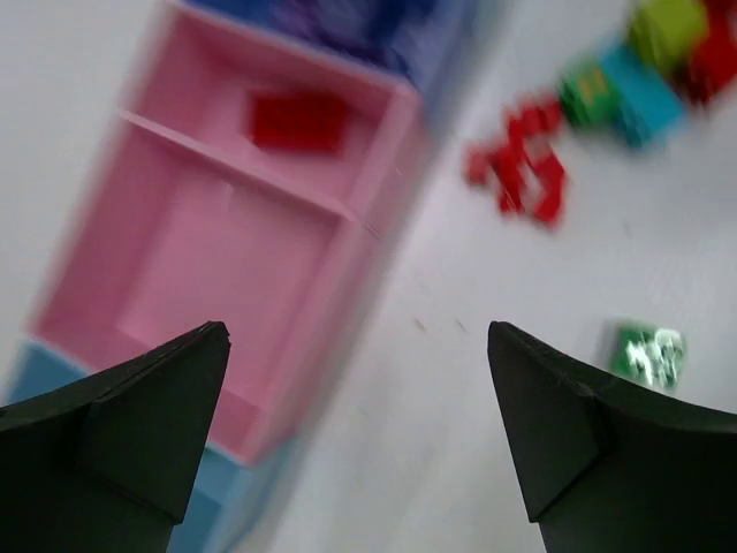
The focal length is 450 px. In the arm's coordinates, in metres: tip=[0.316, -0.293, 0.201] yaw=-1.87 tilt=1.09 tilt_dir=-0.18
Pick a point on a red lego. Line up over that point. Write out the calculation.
Red lego: at (305, 121)
Going straight down, the gripper lands at: (416, 349)
Offset right in the picture ≈ -0.066 m
Offset up in the picture ≈ 0.151 m
Picture right, in the arm's axes = (cos(yaw), sin(yaw)) = (cos(-1.87), sin(-1.87)) = (-0.295, -0.956)
Picture up, in the arm's axes = (-sin(yaw), cos(yaw)) = (0.956, -0.295)
Move = offset right × picture right + offset up × picture up = -0.066 × (-0.295, -0.956) + 0.151 × (0.956, -0.295) = (0.164, 0.019) m
New position = tip + move = (0.316, -0.293) + (0.164, 0.019) = (0.480, -0.274) m
Length of the move = √(0.164² + 0.019²) = 0.165 m
Lined up before the move (within 0.02 m)? 0.165 ≥ 0.02, so no
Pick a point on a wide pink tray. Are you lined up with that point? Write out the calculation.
Wide pink tray: at (205, 227)
Going straight down, the gripper lands at: (416, 349)
Offset right in the picture ≈ -0.154 m
Offset up in the picture ≈ 0.092 m
Picture right, in the arm's axes = (cos(yaw), sin(yaw)) = (cos(-1.87), sin(-1.87)) = (-0.295, -0.956)
Picture up, in the arm's axes = (-sin(yaw), cos(yaw)) = (0.956, -0.295)
Move = offset right × picture right + offset up × picture up = -0.154 × (-0.295, -0.956) + 0.092 × (0.956, -0.295) = (0.133, 0.120) m
New position = tip + move = (0.316, -0.293) + (0.133, 0.120) = (0.449, -0.173) m
Length of the move = √(0.133² + 0.120²) = 0.179 m
Lined up (within 0.02 m)? 0.179 ≥ 0.02, so no
